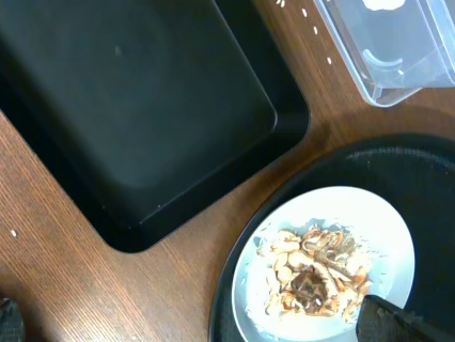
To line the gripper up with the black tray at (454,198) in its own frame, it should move 27 cm to the right and 9 cm down.
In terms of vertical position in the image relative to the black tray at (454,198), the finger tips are further down.
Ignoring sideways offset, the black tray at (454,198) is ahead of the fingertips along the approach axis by 25 cm.
